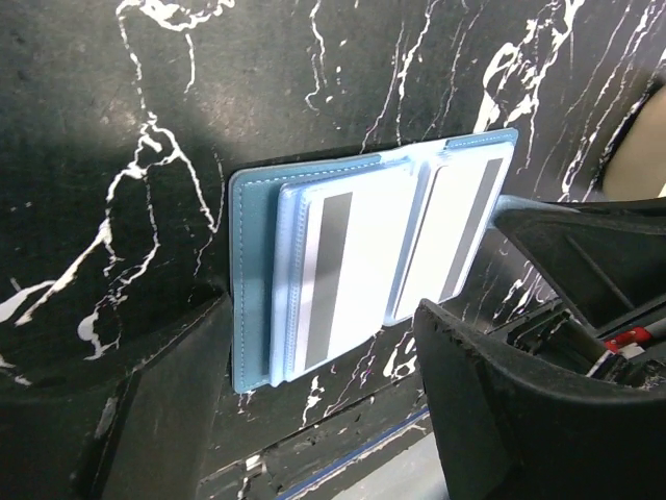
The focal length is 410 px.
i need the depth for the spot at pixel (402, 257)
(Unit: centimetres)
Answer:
18.8 cm.
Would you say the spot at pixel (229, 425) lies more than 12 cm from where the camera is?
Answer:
Yes.
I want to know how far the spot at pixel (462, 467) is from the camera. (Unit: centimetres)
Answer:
9.6 cm.
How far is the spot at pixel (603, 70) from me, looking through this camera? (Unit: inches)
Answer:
9.2 in.
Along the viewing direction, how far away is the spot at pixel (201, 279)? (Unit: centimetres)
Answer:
13.7 cm.
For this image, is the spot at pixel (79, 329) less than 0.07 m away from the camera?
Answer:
No.
